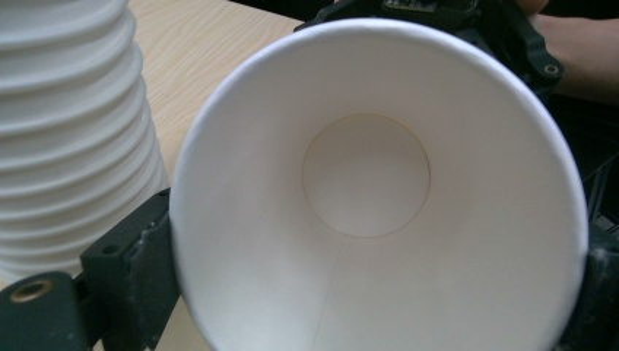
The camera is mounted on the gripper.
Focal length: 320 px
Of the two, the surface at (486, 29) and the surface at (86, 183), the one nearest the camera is the surface at (86, 183).
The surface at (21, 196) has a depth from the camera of 10.7 centimeters.
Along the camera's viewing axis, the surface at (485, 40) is 15.9 centimeters out.
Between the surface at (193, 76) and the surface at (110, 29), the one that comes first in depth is the surface at (110, 29).
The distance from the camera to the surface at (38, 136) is 10.1 centimeters.
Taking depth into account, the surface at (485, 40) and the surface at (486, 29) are 0.7 centimeters apart.
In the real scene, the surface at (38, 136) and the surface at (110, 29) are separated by 4.2 centimeters, point to point.
